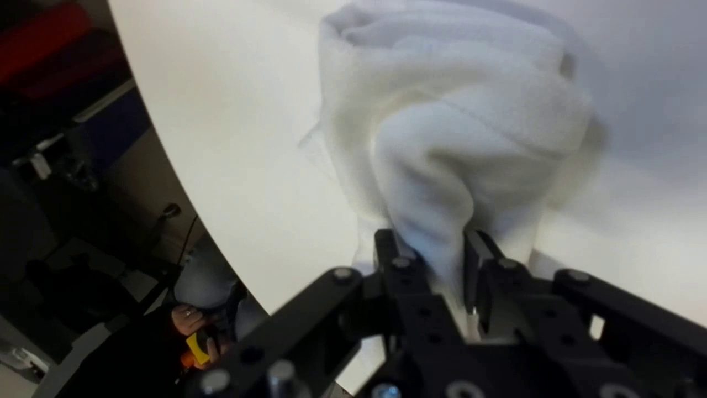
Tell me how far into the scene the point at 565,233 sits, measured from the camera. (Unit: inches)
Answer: Depth: 7.0 inches.
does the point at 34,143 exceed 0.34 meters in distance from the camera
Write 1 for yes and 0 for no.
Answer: 0
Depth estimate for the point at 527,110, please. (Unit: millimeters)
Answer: 134 millimeters from the camera.
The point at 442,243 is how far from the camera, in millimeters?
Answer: That's 145 millimeters.
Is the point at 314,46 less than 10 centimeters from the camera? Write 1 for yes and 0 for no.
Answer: 0
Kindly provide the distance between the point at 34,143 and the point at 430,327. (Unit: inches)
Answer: approx 9.8 inches
